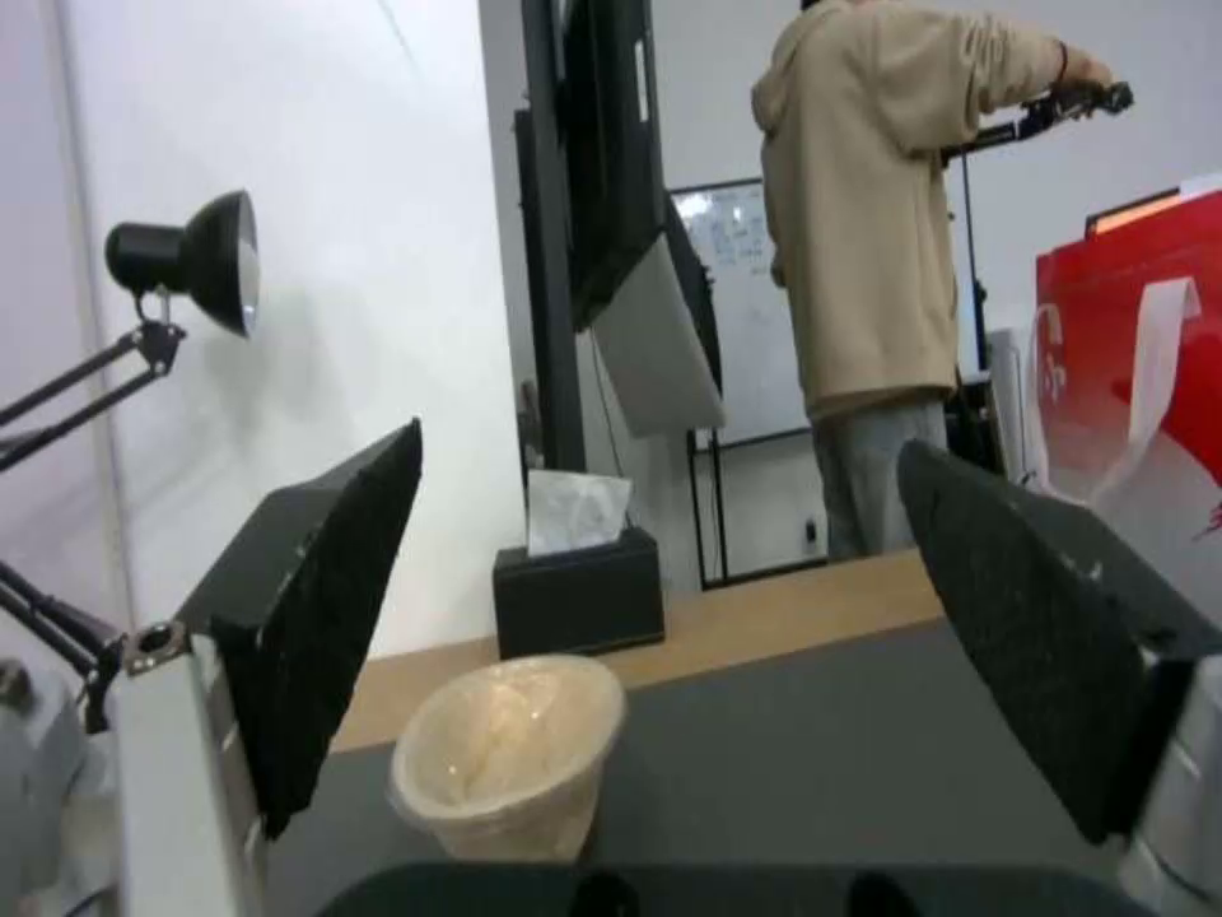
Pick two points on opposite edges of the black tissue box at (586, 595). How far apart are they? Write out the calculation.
Physical size ≈ 19.7 cm
Edges: (495, 610), (660, 583)
Apparent size = √((660 − 495)² + (610 − 583)²) = 167 px
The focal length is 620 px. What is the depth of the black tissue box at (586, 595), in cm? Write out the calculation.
Depth = focal length × physical size ÷ apparent size = 620 × 19.7 ÷ 167 = 73.1 cm
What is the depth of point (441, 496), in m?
0.877
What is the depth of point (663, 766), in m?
0.488
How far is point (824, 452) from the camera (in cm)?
151.3
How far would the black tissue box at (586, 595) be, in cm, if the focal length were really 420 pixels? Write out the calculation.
Depth = focal length × physical size ÷ apparent size = 420 × 19.7 ÷ 167 = 49.5 cm
